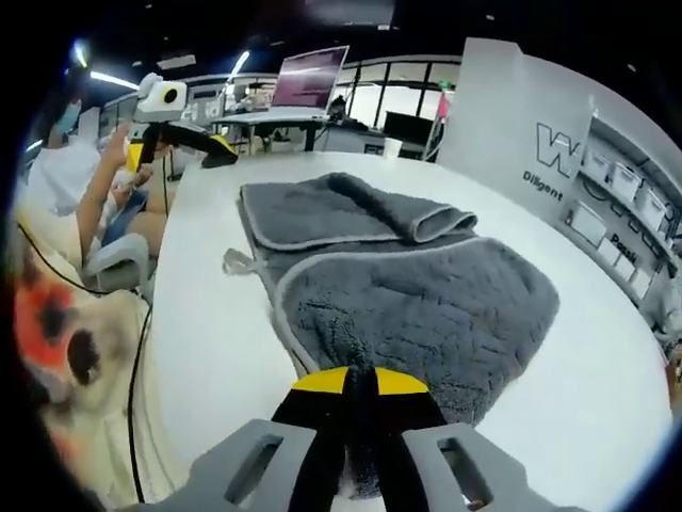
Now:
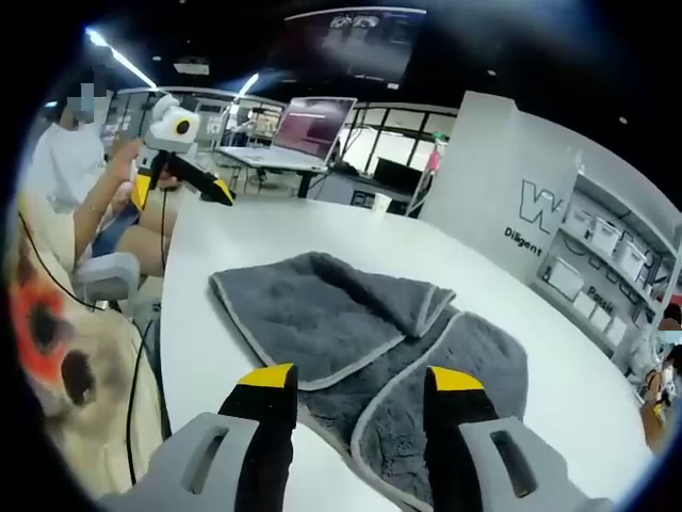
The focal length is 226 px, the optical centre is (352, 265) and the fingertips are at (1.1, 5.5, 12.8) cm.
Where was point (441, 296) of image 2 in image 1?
[457, 215]
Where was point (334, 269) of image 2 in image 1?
[349, 184]
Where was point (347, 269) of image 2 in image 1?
[361, 184]
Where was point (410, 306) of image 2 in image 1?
[412, 213]
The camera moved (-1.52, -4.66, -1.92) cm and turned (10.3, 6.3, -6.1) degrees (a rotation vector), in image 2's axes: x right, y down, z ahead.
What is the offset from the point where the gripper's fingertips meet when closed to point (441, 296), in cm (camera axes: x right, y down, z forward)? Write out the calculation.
In image 1: (457, 215)
Lens distortion: too large to triangulate
Depth by eye: about 32.1 cm
Right of the camera: about 13.5 cm
Down from the camera: about 4.7 cm
From the fingertips = (right, down, depth) - fingertips = (13.5, 4.7, 32.1) - (1.1, 5.5, 12.8) = (12.4, -0.8, 19.3) cm
Would closing now pinch that exact spot? no
